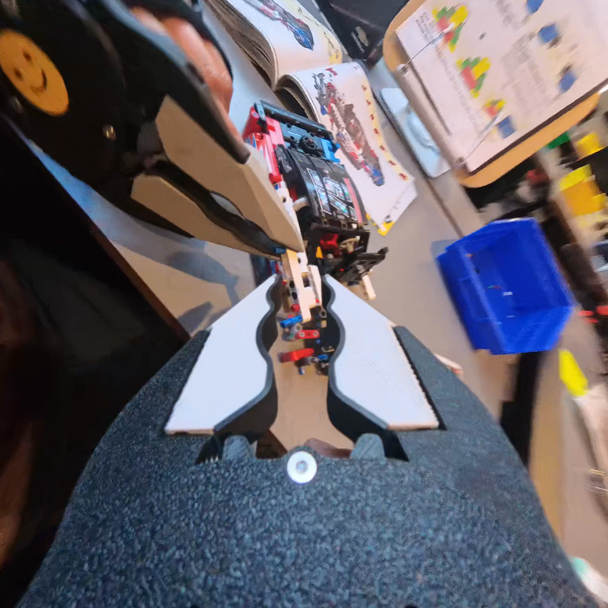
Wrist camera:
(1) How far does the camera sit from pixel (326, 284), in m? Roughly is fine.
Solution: 0.13 m
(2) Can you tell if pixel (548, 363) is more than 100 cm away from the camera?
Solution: no
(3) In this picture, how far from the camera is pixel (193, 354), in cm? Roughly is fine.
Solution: 8 cm
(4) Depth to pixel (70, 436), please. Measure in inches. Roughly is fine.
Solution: 8 in
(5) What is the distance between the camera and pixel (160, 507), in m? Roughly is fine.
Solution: 0.05 m
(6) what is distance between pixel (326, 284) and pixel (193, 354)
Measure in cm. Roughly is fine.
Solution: 7 cm
